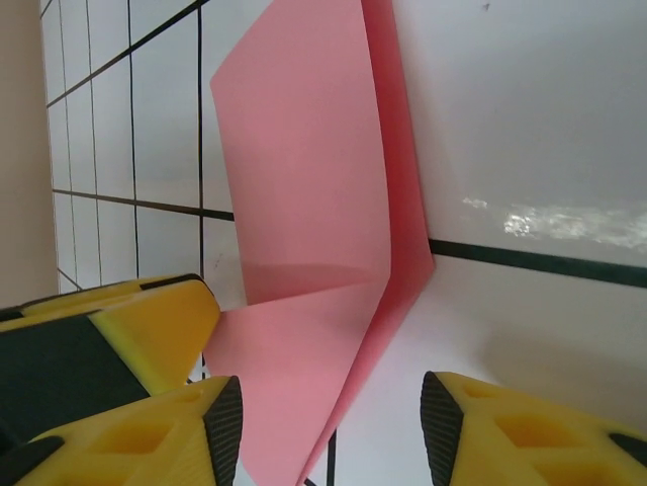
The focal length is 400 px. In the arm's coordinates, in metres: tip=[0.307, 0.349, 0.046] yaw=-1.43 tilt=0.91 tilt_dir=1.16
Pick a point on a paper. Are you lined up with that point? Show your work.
Paper: at (317, 147)
Where the gripper would land, going straight down: (415, 362)
Error right in the picture ≈ -0.036 m
Error up in the picture ≈ 0.067 m
Picture right, in the arm's axes = (cos(yaw), sin(yaw)) = (cos(-1.43), sin(-1.43)) = (0.140, -0.990)
Picture up, in the arm's axes = (-sin(yaw), cos(yaw)) = (0.990, 0.140)
Move = error right × picture right + error up × picture up = -0.036 × (0.140, -0.990) + 0.067 × (0.990, 0.140) = (0.061, 0.045) m
New position = tip + move = (0.307, 0.349) + (0.061, 0.045) = (0.368, 0.394) m
Distance to move = √(0.061² + 0.045²) = 0.076 m
Lined up (within 0.02 m)? 0.076 ≥ 0.02, so no
